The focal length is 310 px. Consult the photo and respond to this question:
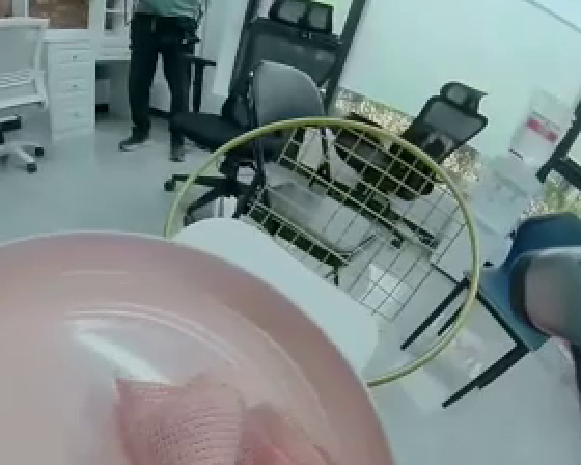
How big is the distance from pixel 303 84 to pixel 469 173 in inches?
76.39

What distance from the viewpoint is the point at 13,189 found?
1.352m

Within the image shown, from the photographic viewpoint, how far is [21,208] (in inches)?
48.78

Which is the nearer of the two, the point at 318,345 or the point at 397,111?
the point at 318,345

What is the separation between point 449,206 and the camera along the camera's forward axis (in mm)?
2286

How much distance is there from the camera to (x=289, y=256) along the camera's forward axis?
694 mm

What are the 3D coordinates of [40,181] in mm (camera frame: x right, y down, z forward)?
(-1346, -394, 1486)

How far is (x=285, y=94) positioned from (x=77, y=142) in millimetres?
1834

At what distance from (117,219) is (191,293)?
1.489m

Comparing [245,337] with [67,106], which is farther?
[67,106]

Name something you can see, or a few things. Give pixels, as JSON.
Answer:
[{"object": "pink mesh cloth", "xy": [189, 434]}]

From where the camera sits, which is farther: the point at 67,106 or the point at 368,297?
the point at 67,106

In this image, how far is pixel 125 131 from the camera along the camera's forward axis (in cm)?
245.6

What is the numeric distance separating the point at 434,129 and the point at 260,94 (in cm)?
155.2

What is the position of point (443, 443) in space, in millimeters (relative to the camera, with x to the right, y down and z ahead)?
(612, 703, 983)

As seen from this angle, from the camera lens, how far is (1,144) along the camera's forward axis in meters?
1.484

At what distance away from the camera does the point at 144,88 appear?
2.077 meters

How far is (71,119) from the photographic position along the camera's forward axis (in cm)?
206.3
